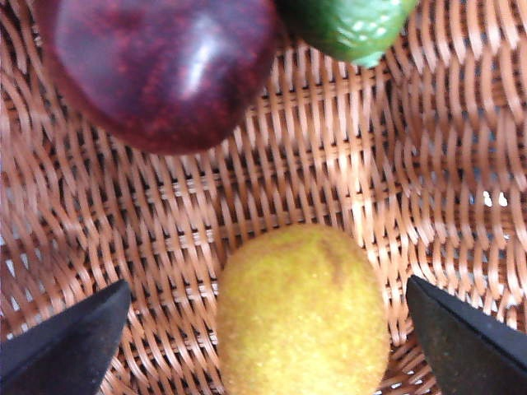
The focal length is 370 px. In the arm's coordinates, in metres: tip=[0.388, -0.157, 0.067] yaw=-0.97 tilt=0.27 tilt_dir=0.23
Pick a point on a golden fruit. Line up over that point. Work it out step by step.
Golden fruit: at (300, 317)
Going straight down, the gripper lands at: (272, 287)
Gap right in the image ≈ 0.006 m
Gap up in the image ≈ -0.004 m
Image right, in the arm's axes = (cos(yaw), sin(yaw)) = (cos(-0.97), sin(-0.97)) = (0.565, -0.825)
Image up, in the arm's axes = (-sin(yaw), cos(yaw)) = (0.825, 0.565)
Move = gap right × image right + gap up × image up = 0.006 × (0.565, -0.825) + (-0.004) × (0.825, 0.565) = (0.000, -0.007) m
Goal = tip + move = (0.388, -0.157) + (0.000, -0.007) = (0.388, -0.164) m
Distance to move = √(0.000² + (-0.007)²) = 0.007 m
Lined up before the move (within 0.02 m)? 0.007 < 0.02, so yes
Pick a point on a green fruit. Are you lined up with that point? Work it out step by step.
Green fruit: at (350, 25)
Going straight down, the gripper lands at: (272, 287)
Gap right in the image ≈ 0.020 m
Gap up in the image ≈ 0.079 m
Image right, in the arm's axes = (cos(yaw), sin(yaw)) = (cos(-0.97), sin(-0.97)) = (0.565, -0.825)
Image up, in the arm's axes = (-sin(yaw), cos(yaw)) = (0.825, 0.565)
Move = gap right × image right + gap up × image up = 0.020 × (0.565, -0.825) + 0.079 × (0.825, 0.565) = (0.076, 0.028) m
Goal = tip + move = (0.388, -0.157) + (0.076, 0.028) = (0.464, -0.129) m
Distance to move = √(0.076² + 0.028²) = 0.081 m
Lined up (within 0.02 m)? 0.081 ≥ 0.02, so no
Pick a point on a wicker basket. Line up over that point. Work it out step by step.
Wicker basket: at (329, 164)
Going straight down, the gripper lands at: (272, 287)
Gap right in the image ≈ 0.027 m
Gap up in the image ≈ 0.039 m
Image right, in the arm's axes = (cos(yaw), sin(yaw)) = (cos(-0.97), sin(-0.97)) = (0.565, -0.825)
Image up, in the arm's axes = (-sin(yaw), cos(yaw)) = (0.825, 0.565)
Move = gap right × image right + gap up × image up = 0.027 × (0.565, -0.825) + 0.039 × (0.825, 0.565) = (0.047, 0.000) m
Goal = tip + move = (0.388, -0.157) + (0.047, 0.000) = (0.435, -0.157) m
Distance to move = √(0.047² + 0.000²) = 0.047 m
Lined up before the move (within 0.02 m)? 0.047 ≥ 0.02, so no
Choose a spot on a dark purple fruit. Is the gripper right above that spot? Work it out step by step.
Dark purple fruit: at (156, 66)
Going straight down, the gripper lands at: (272, 287)
Gap right in the image ≈ -0.029 m
Gap up in the image ≈ 0.062 m
Image right, in the arm's axes = (cos(yaw), sin(yaw)) = (cos(-0.97), sin(-0.97)) = (0.565, -0.825)
Image up, in the arm's axes = (-sin(yaw), cos(yaw)) = (0.825, 0.565)
Move = gap right × image right + gap up × image up = -0.029 × (0.565, -0.825) + 0.062 × (0.825, 0.565) = (0.035, 0.059) m
Goal = tip + move = (0.388, -0.157) + (0.035, 0.059) = (0.423, -0.098) m
Distance to move = √(0.035² + 0.059²) = 0.069 m
Lined up (within 0.02 m)? 0.069 ≥ 0.02, so no
